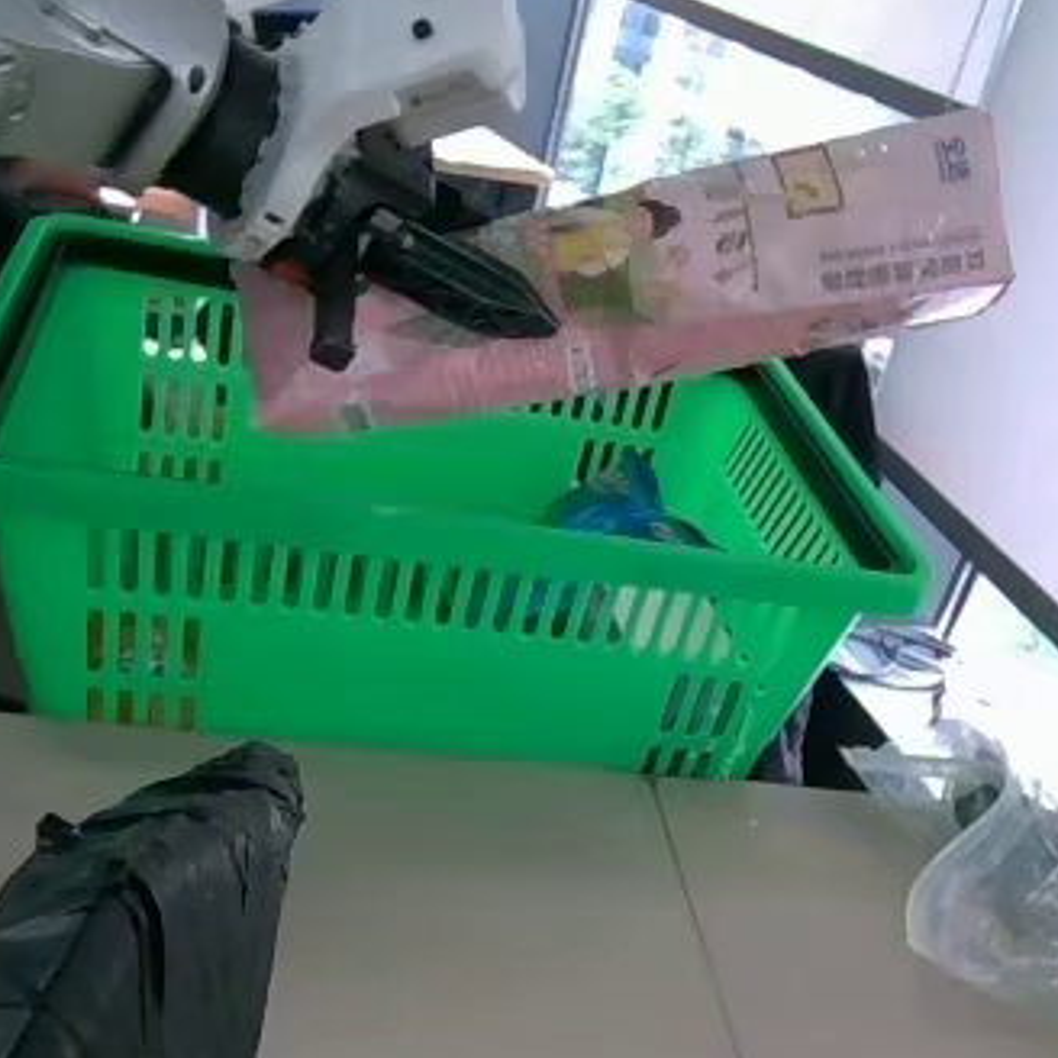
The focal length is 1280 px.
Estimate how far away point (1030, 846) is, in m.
0.572
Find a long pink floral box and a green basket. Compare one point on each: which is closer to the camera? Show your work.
Long pink floral box: pixel (637, 275), depth ≈ 41.9 cm
Green basket: pixel (398, 630), depth ≈ 53.5 cm
Depths: 41.9 < 53.5
Closer: long pink floral box
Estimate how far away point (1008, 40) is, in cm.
119.8
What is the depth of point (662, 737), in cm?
60.6
